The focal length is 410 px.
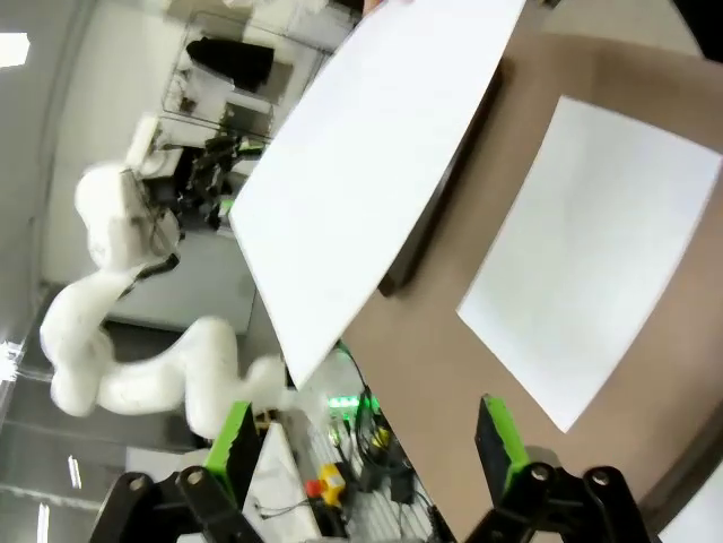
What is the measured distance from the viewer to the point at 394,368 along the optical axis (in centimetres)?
60.9

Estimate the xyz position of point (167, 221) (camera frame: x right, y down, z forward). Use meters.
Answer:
(-0.308, -0.098, 0.588)

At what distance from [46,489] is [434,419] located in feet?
10.428

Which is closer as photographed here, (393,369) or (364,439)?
(393,369)

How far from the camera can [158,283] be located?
4.464 metres

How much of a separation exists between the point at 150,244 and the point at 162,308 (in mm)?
4587

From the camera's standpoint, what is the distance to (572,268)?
37.5 centimetres

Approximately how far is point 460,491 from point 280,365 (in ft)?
1.655

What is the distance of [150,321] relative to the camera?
466.6 centimetres

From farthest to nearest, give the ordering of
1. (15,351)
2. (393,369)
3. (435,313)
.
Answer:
(15,351) → (393,369) → (435,313)

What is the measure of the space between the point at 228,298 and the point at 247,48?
2.899 meters

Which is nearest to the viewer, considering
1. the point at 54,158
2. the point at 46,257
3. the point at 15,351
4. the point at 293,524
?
the point at 293,524

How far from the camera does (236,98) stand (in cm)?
373.7

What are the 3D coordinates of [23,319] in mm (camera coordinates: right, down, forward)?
(-3744, 399, 3355)

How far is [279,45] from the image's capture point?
3.529 metres

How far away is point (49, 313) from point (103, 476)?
2.682 m

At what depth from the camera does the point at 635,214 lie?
0.318m

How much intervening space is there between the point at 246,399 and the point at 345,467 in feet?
0.910

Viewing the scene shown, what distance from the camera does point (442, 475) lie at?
479 millimetres

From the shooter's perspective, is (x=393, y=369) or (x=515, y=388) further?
(x=393, y=369)

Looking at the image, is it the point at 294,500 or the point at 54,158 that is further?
the point at 54,158

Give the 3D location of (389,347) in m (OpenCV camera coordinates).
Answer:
(0.040, 0.101, 0.632)

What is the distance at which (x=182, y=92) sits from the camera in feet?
11.634
